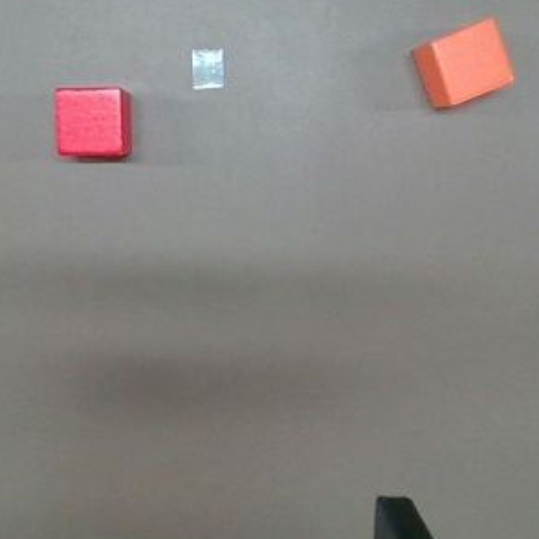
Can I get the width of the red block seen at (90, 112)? 5.4 centimetres.
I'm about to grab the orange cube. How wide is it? 6.0 centimetres.
